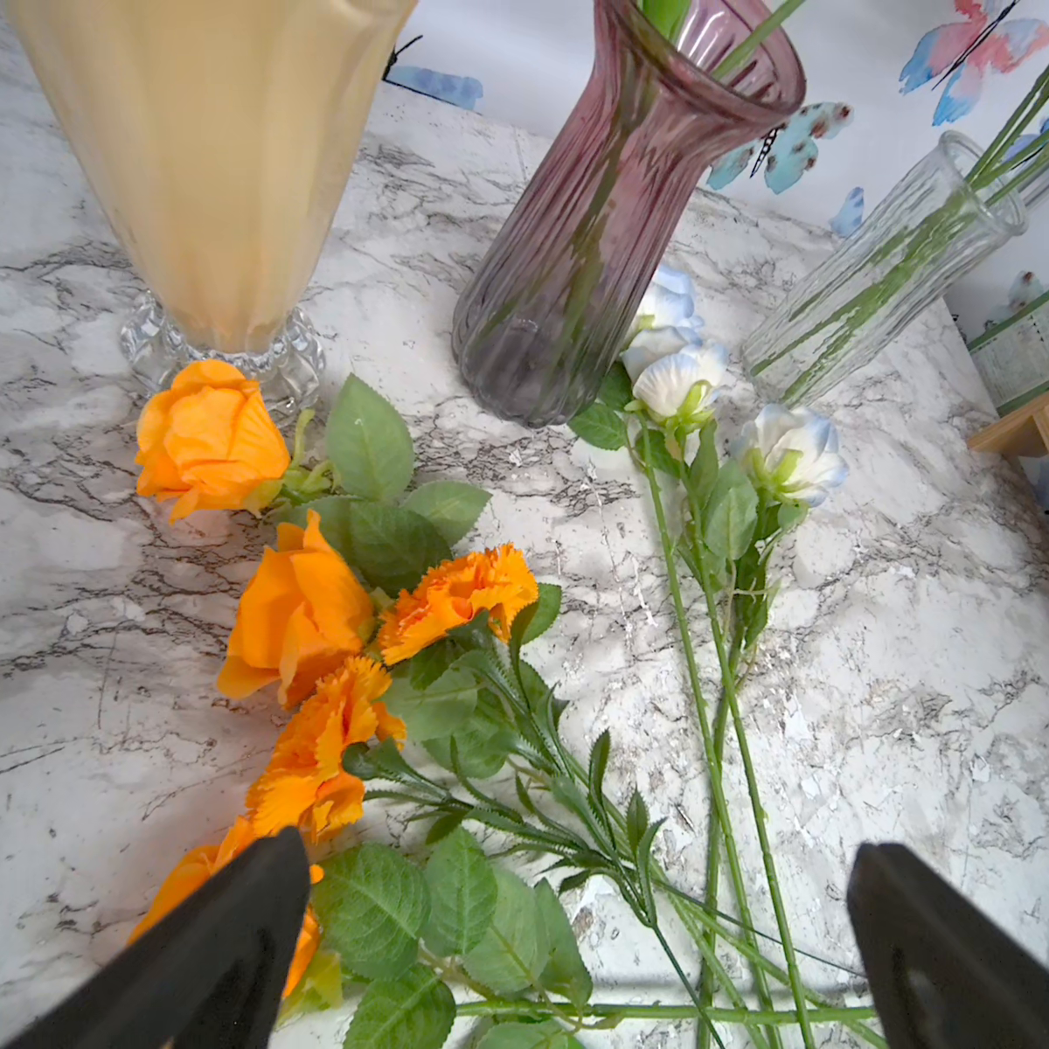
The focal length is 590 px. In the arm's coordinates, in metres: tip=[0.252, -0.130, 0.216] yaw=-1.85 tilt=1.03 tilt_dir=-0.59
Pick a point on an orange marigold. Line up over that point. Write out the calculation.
Orange marigold: at (477, 584)
Where the gripper would land: (383, 869)
Offset right in the picture: about 0.017 m
Offset up in the picture: about 0.100 m
Picture right, in the arm's axes = (cos(yaw), sin(yaw)) = (cos(-1.85), sin(-1.85)) = (-0.276, -0.961)
Picture up, in the arm's axes = (-sin(yaw), cos(yaw)) = (0.961, -0.276)
Move = offset right * picture right + offset up * picture up = 0.017 * (-0.276, -0.961) + 0.100 * (0.961, -0.276) = (0.091, -0.044) m
Target = tip + move = (0.252, -0.130) + (0.091, -0.044) = (0.343, -0.174) m
Distance to move = sqrt(0.091^2 + (-0.044)^2) = 0.101 m
Lined up before moving (within 0.02 m)? 0.101 >= 0.02, so no
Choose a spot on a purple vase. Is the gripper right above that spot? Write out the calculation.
Purple vase: at (547, 303)
Where the gripper would land: (383, 869)
Offset right in the picture: about 0.037 m
Offset up in the picture: about 0.244 m
Picture right, in the arm's axes = (cos(yaw), sin(yaw)) = (cos(-1.85), sin(-1.85)) = (-0.276, -0.961)
Picture up, in the arm's axes = (-sin(yaw), cos(yaw)) = (0.961, -0.276)
Move = offset right * picture right + offset up * picture up = 0.037 * (-0.276, -0.961) + 0.244 * (0.961, -0.276) = (0.224, -0.103) m
Target = tip + move = (0.252, -0.130) + (0.224, -0.103) = (0.476, -0.233) m
Distance to move = sqrt(0.224^2 + (-0.103)^2) = 0.247 m
Lined up (within 0.02 m)? 0.247 >= 0.02, so no
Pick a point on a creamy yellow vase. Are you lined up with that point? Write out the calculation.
Creamy yellow vase: at (210, 100)
Where the gripper would land: (383, 869)
Offset right in the picture: about -0.097 m
Offset up in the picture: about 0.175 m
Picture right, in the arm's axes = (cos(yaw), sin(yaw)) = (cos(-1.85), sin(-1.85)) = (-0.276, -0.961)
Picture up, in the arm's axes = (-sin(yaw), cos(yaw)) = (0.961, -0.276)
Move = offset right * picture right + offset up * picture up = -0.097 * (-0.276, -0.961) + 0.175 * (0.961, -0.276) = (0.195, 0.045) m
Target = tip + move = (0.252, -0.130) + (0.195, 0.045) = (0.447, -0.085) m
Distance to move = sqrt(0.195^2 + 0.045^2) = 0.200 m
Lined up (within 0.02 m)? 0.200 >= 0.02, so no
